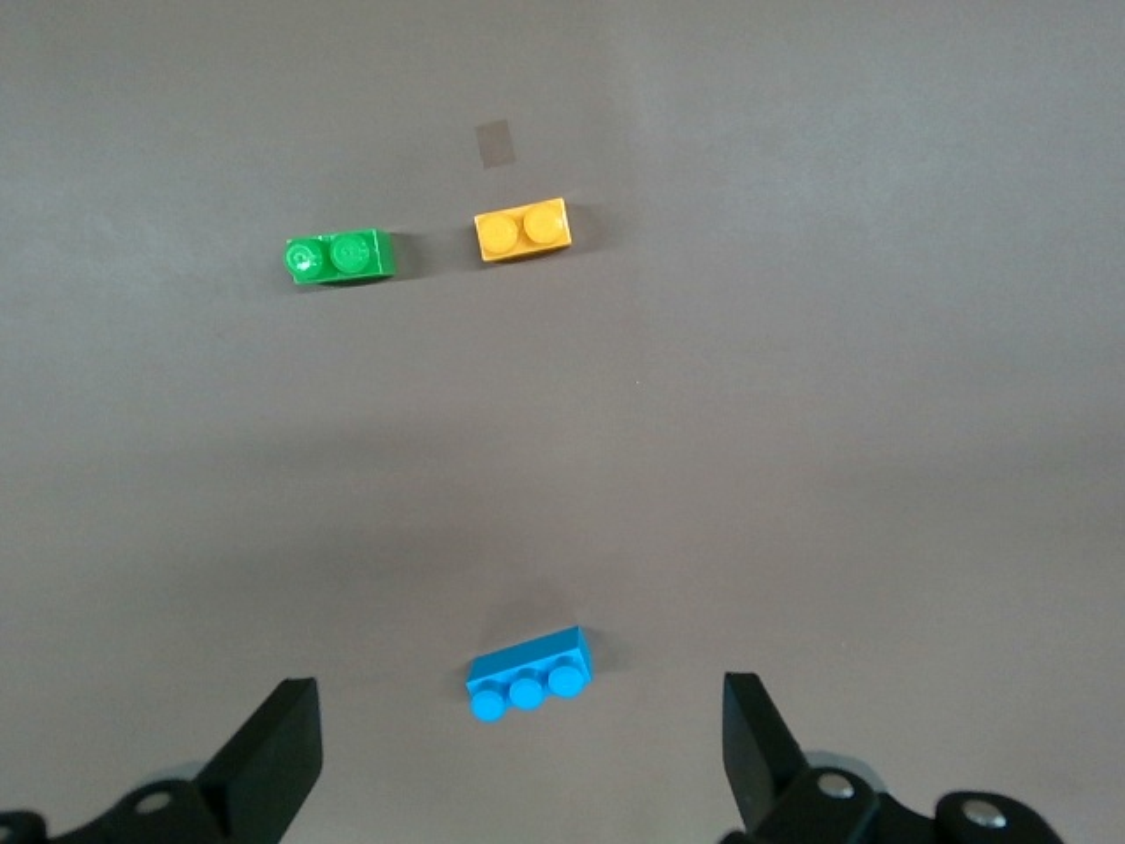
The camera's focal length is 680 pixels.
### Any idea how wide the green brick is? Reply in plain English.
Side to side, the width of the green brick is about 1.3 inches.

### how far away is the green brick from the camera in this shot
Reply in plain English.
The depth of the green brick is 18.2 inches.

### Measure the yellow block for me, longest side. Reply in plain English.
The estimate for the length of the yellow block is 2.4 inches.

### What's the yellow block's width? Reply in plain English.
Width-wise, the yellow block comes in at 1.3 inches.

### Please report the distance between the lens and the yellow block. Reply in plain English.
Along the camera's viewing axis, the yellow block is 18.0 inches out.

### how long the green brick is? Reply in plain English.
The longest side of the green brick is approximately 2.8 inches.

